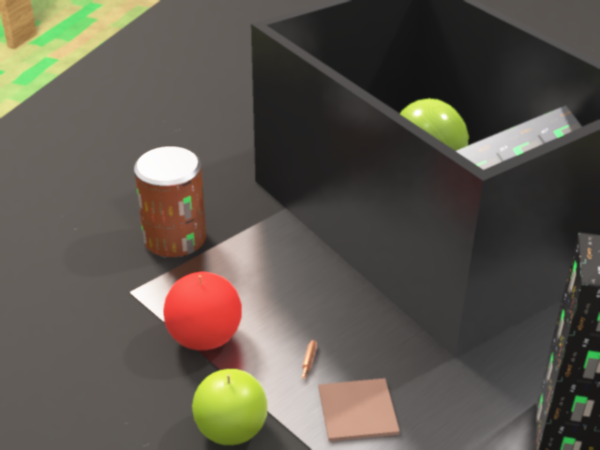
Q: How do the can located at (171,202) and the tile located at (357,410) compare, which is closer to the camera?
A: The tile
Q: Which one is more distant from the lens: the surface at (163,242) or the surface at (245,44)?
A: The surface at (245,44)
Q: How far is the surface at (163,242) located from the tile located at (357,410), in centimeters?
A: Roughly 31.3 cm
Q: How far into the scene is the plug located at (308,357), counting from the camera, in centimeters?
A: Roughly 91.5 cm
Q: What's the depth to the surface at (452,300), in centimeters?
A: Roughly 89.8 cm
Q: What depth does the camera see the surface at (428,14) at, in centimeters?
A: Roughly 115.8 cm
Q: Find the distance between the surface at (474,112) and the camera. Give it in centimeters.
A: Roughly 115.1 cm
